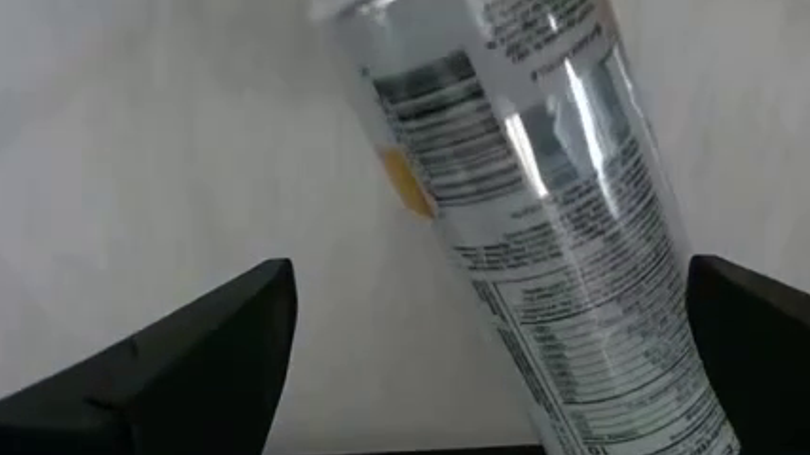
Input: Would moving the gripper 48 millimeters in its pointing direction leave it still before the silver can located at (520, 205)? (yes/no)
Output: no
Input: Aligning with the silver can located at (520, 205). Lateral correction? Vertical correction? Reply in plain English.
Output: The offset is 5 millimeters to the right and 8 millimeters up.
